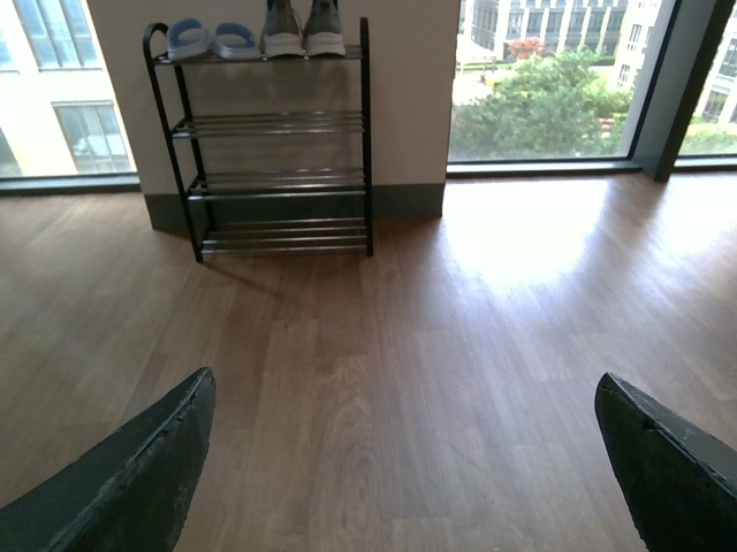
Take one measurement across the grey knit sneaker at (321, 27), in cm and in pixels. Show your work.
Physical size ≈ 7.5 cm
Edges: (306, 28), (340, 27)
Apparent size = √((340 − 306)² + (28 − 27)²) = 34 px
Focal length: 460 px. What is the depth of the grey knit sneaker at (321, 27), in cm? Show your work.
Depth = focal length × physical size ÷ apparent size = 460 × 7.5 ÷ 34 = 101.5 cm
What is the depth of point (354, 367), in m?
0.90
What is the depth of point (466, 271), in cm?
118.0
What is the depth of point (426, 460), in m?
0.72
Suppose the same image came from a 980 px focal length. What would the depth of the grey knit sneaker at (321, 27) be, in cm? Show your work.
Depth = focal length × physical size ÷ apparent size = 980 × 7.5 ÷ 34 = 216.2 cm
